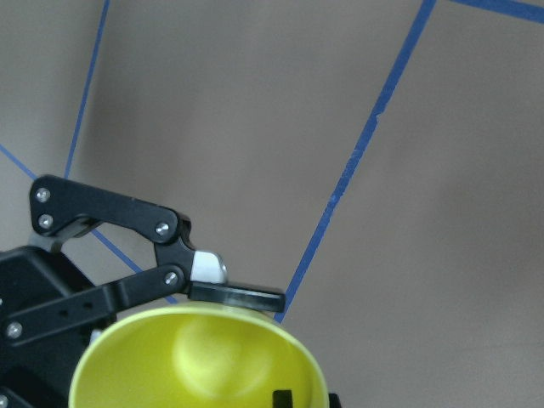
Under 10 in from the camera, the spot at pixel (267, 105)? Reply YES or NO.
NO
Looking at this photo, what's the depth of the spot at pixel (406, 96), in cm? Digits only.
32.1
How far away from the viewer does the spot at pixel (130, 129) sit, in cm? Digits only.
50.7
